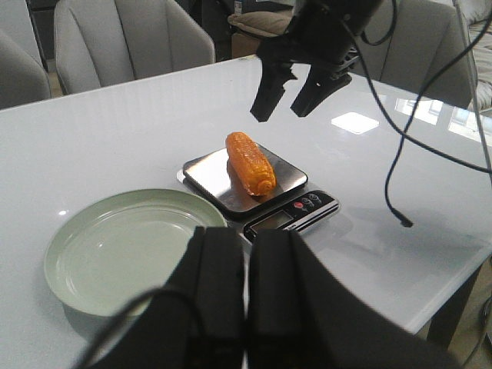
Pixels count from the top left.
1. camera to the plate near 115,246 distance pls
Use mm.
441 millimeters.
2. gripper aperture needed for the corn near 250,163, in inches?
1.8 inches.
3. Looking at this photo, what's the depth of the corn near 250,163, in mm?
476 millimeters.
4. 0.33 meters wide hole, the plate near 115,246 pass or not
Yes.
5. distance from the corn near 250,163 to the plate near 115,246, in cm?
18.8 centimeters.
